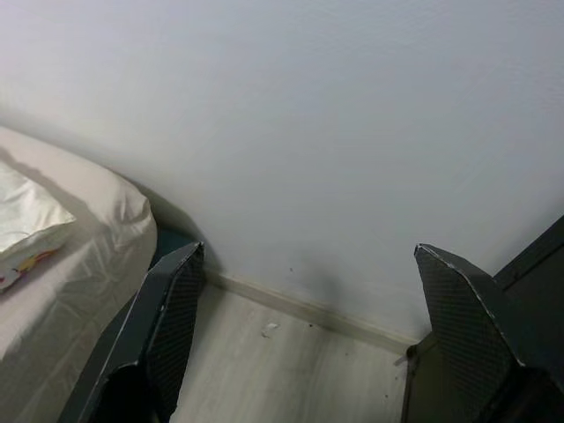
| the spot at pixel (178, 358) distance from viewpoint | 8.1 centimeters |
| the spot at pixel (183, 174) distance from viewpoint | 55.7 centimeters |
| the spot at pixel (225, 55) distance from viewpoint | 36.6 centimeters |
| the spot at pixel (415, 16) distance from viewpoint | 27.8 centimeters |
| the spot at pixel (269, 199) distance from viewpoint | 52.3 centimeters |
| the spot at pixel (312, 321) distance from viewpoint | 80.6 centimeters |
